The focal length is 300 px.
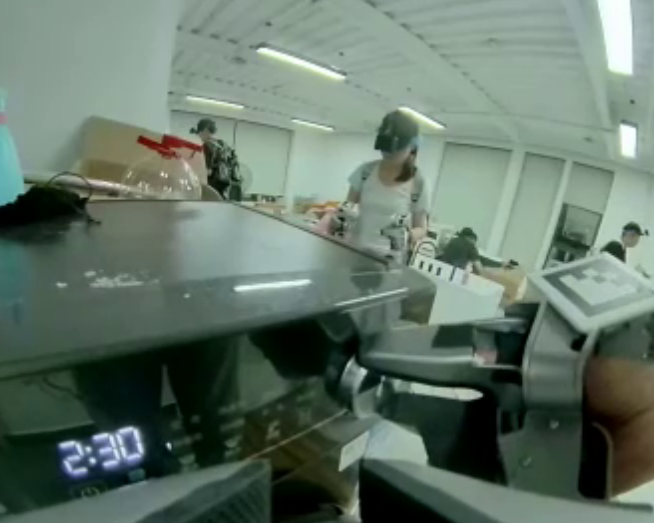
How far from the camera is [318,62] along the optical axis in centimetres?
329.1

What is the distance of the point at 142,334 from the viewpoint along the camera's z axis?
0.112m

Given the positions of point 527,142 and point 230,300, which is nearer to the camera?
point 230,300

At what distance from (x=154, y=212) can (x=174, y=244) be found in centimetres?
20.4

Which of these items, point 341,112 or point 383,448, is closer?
point 383,448

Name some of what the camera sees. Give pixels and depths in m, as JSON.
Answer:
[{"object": "lit display", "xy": [102, 454], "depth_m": 0.099}]

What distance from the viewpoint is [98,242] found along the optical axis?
0.237 metres

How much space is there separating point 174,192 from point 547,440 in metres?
0.923

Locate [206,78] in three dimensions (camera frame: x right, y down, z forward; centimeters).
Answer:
(-196.5, -313.7, 460.6)

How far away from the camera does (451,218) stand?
539.4 centimetres

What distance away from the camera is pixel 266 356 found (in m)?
0.151

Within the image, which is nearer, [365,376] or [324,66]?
[365,376]

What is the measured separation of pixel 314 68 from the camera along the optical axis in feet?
11.035

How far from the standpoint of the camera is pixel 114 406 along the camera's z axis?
0.333ft

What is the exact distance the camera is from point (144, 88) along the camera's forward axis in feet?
3.959

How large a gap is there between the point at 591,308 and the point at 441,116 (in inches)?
218.69

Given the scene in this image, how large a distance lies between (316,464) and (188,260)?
194mm

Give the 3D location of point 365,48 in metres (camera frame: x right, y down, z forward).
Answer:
(0.455, -2.462, 3.201)
